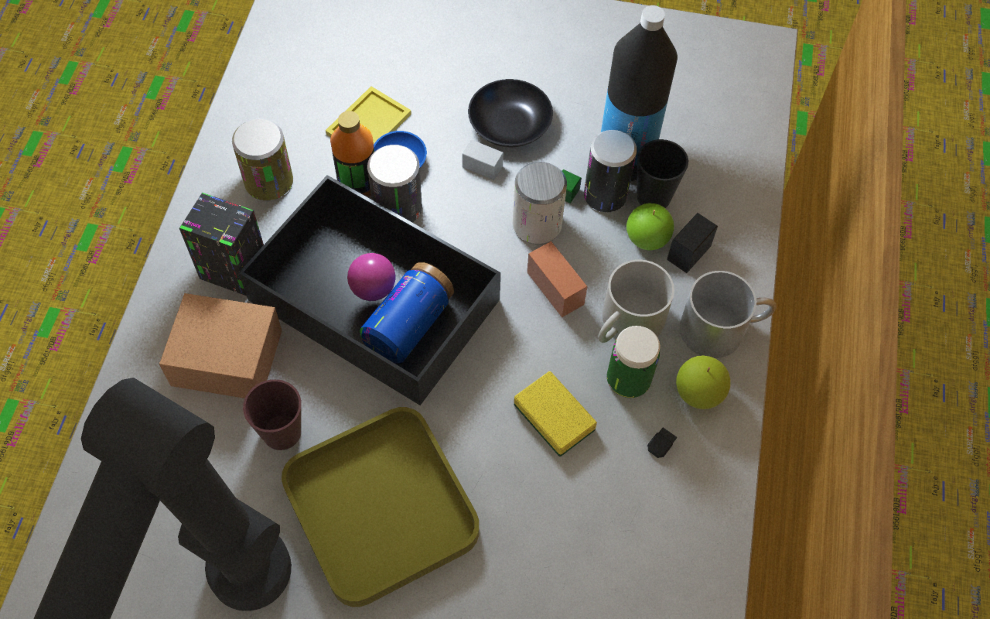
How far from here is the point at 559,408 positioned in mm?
1510

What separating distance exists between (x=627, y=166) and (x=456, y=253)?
274 mm

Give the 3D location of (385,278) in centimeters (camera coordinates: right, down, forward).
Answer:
(-15.0, -4.3, 153.9)

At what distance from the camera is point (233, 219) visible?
152.1 cm

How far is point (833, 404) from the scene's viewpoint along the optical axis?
4.970 feet

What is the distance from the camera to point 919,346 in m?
2.35

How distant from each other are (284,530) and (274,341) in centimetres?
26.7

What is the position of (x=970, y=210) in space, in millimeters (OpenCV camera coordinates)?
(1062, -220, 2516)

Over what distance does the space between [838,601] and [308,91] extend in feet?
3.60

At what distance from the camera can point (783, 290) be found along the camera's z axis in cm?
207.7

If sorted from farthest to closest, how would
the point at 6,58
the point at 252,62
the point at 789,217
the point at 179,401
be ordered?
1. the point at 6,58
2. the point at 789,217
3. the point at 252,62
4. the point at 179,401

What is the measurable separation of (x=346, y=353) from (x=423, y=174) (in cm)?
33.7

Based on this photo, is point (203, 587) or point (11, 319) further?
point (11, 319)

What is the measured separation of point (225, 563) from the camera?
1.26 meters

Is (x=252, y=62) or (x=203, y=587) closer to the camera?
(x=203, y=587)

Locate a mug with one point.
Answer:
(722, 309)

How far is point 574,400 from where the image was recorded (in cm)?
151.6

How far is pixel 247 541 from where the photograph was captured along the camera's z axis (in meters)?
1.25

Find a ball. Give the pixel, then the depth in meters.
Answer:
(371, 277), 1.532 meters
